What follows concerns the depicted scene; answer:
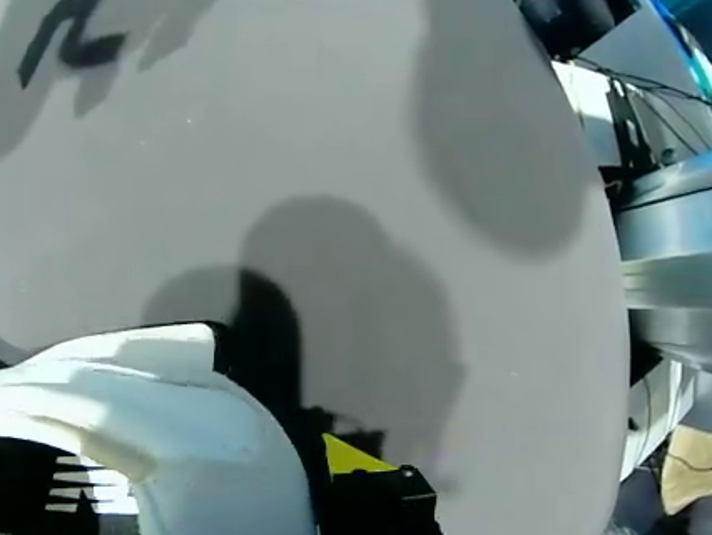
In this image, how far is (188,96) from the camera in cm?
15.0

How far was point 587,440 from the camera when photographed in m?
0.19

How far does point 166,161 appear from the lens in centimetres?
14.5

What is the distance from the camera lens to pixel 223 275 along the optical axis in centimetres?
14.6

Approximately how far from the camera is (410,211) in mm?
169

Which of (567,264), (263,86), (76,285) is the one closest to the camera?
(76,285)

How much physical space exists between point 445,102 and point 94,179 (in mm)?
189

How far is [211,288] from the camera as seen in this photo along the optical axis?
14.5cm

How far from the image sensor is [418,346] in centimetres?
16.3

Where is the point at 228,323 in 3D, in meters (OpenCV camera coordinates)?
(-0.055, 0.024, 0.145)

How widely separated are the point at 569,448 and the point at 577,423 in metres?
0.02

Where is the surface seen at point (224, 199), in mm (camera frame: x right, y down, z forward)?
(-58, -32, 150)

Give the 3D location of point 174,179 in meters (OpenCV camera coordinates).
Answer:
(-0.082, -0.043, 0.145)

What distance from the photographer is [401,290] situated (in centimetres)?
16.4

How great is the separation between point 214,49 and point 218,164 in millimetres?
74

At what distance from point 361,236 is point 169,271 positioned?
0.289ft

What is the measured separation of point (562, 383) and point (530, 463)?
2.06 inches

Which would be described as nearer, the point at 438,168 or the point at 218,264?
the point at 218,264

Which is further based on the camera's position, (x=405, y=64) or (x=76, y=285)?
(x=405, y=64)

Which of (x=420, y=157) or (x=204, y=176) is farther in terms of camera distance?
(x=420, y=157)

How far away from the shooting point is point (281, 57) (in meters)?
0.16

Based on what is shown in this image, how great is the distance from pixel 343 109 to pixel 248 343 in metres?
0.12

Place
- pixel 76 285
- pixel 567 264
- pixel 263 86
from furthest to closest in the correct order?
1. pixel 567 264
2. pixel 263 86
3. pixel 76 285
